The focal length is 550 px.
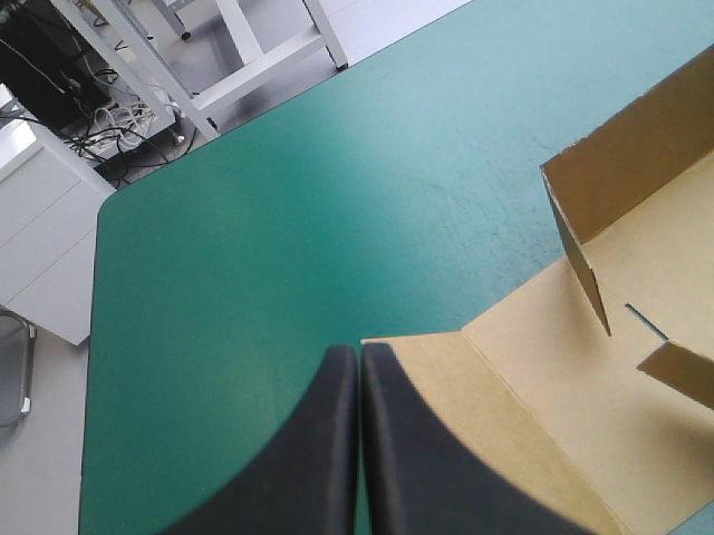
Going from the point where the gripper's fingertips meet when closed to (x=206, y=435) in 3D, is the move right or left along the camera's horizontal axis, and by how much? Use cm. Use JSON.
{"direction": "left", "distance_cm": 10.8}

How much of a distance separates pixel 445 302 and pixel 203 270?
0.751 ft

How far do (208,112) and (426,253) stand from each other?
1.062 m

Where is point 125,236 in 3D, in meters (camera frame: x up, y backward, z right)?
(0.003, -0.567, -0.232)

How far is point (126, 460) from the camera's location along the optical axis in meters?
0.418

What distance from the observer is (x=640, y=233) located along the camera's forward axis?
36.8 centimetres

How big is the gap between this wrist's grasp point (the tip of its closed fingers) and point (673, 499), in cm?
25.4

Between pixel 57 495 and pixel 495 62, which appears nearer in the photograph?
pixel 495 62

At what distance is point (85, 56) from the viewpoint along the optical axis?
1.364 metres

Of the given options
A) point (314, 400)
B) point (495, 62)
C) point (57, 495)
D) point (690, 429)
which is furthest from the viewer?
point (57, 495)

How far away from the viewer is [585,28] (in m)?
0.501

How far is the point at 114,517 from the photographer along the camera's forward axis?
39.5cm

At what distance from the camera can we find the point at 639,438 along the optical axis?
30.5 cm

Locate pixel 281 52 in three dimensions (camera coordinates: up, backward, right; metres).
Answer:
(0.435, -1.285, -0.165)

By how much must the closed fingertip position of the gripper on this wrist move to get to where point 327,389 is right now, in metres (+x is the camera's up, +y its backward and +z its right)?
(0.006, 0.025, -0.006)

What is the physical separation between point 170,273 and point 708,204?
1.416 feet

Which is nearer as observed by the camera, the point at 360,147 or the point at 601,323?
the point at 601,323

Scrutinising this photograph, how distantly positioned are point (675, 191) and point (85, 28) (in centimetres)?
124.2

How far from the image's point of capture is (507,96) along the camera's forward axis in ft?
1.600

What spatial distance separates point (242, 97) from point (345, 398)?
1433 millimetres

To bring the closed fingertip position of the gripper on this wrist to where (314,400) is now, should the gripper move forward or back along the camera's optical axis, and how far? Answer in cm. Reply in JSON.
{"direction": "back", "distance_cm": 2.9}

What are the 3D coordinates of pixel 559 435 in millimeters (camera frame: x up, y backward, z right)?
(-112, -319, 118)

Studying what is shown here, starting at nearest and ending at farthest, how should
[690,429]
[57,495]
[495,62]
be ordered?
[690,429] → [495,62] → [57,495]

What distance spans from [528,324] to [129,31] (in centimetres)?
114.5

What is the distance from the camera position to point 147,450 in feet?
1.367

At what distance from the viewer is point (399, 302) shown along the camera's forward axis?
1.345ft

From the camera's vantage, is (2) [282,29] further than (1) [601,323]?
Yes
